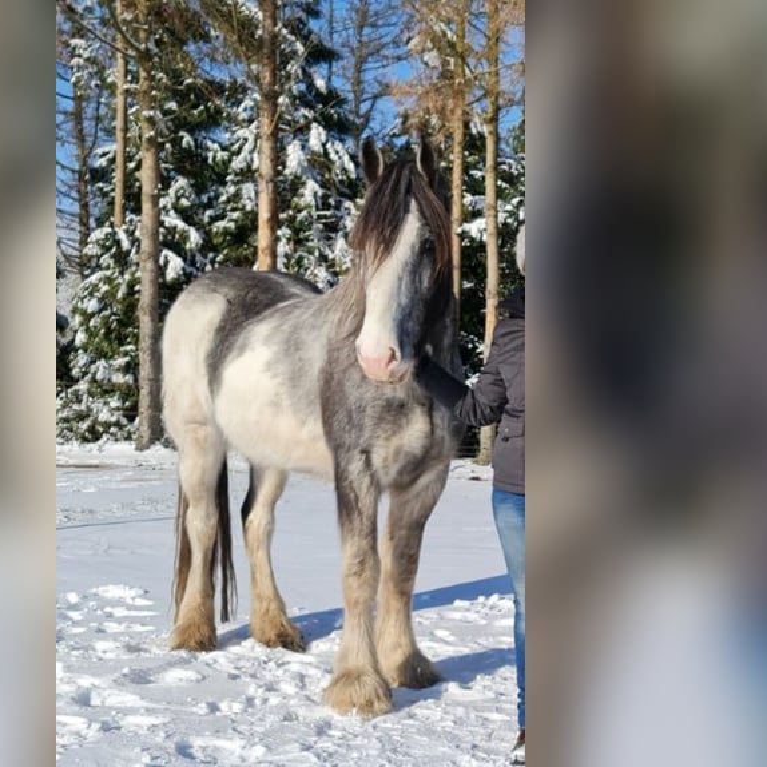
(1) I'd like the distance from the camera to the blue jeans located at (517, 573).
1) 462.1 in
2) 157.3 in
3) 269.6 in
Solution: 2) 157.3 in
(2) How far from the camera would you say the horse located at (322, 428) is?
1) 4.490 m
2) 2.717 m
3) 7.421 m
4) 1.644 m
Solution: 1) 4.490 m
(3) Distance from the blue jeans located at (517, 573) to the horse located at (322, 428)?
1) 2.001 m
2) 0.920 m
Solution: 2) 0.920 m
